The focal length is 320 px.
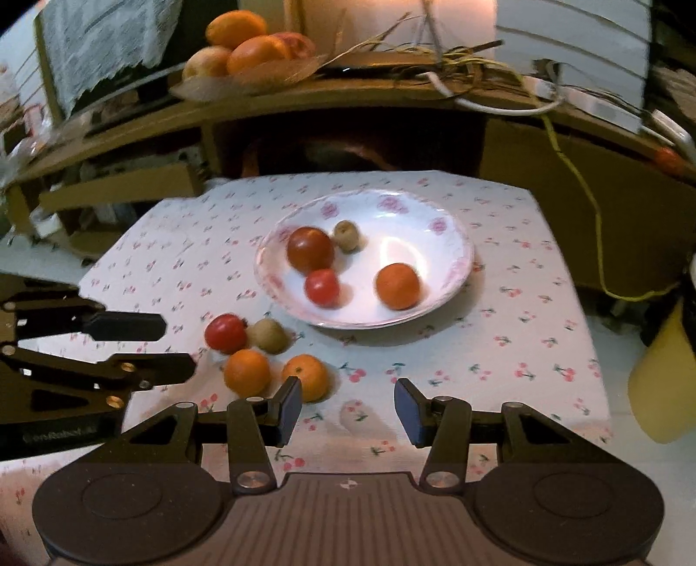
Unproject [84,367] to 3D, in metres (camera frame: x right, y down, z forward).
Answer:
(-0.117, 0.027, 0.104)

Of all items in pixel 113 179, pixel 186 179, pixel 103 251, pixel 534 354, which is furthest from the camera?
pixel 103 251

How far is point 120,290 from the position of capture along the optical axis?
306 mm

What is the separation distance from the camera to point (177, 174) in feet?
1.361

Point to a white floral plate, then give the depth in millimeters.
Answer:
(451, 244), 268 millimeters

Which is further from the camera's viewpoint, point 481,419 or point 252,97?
point 252,97

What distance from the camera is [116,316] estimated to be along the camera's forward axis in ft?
0.503

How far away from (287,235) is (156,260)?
0.177 meters

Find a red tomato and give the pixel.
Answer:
(225, 333)

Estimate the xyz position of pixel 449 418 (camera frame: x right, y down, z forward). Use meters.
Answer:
(0.029, 0.032, 0.087)

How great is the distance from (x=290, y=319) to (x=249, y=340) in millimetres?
38

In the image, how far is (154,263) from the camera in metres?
0.333

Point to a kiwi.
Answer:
(269,335)

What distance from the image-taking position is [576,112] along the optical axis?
315 millimetres

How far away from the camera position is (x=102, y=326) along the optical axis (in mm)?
145

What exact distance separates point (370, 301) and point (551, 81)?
0.472 meters

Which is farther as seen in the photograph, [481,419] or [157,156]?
[157,156]

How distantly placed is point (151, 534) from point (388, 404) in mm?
180

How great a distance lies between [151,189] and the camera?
0.449 metres

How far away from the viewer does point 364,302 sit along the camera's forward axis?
0.844 feet
